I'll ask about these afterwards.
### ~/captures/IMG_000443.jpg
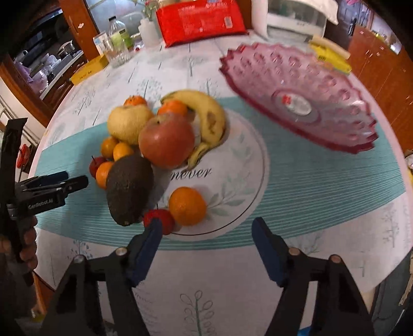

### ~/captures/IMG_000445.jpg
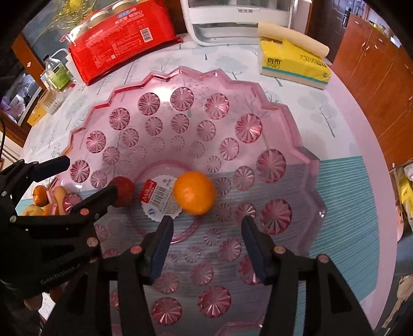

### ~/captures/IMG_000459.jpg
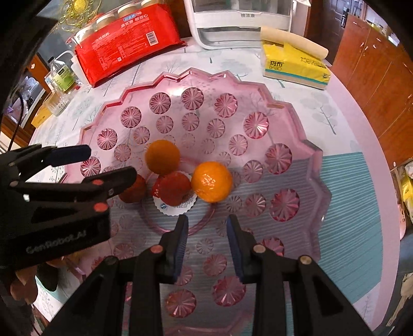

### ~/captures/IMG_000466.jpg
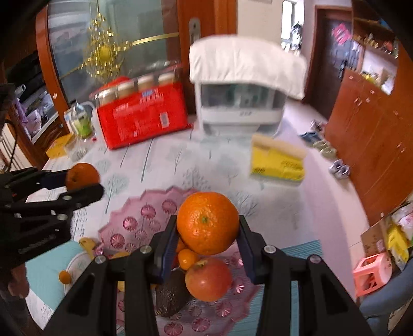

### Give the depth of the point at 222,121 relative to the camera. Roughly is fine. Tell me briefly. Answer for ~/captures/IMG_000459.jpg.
17 centimetres.

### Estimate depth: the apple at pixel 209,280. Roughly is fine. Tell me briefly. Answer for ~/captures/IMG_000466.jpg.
It's about 18 centimetres away.

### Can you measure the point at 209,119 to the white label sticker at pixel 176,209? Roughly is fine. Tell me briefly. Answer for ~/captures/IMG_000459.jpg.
Roughly 11 centimetres.

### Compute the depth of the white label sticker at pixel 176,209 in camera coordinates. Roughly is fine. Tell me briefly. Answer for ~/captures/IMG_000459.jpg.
17 centimetres from the camera.

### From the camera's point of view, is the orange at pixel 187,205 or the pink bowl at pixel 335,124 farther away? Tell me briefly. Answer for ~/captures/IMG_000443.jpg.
The pink bowl.

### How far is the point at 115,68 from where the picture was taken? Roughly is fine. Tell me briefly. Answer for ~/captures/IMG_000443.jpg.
Depth: 38 centimetres.

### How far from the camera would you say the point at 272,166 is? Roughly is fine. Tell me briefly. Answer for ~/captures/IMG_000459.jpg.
About 14 centimetres.

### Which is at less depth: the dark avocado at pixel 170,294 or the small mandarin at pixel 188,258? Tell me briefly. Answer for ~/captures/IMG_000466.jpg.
Going with the dark avocado.

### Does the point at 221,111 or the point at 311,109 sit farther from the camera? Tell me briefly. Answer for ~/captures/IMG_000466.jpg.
The point at 311,109 lies farther out.

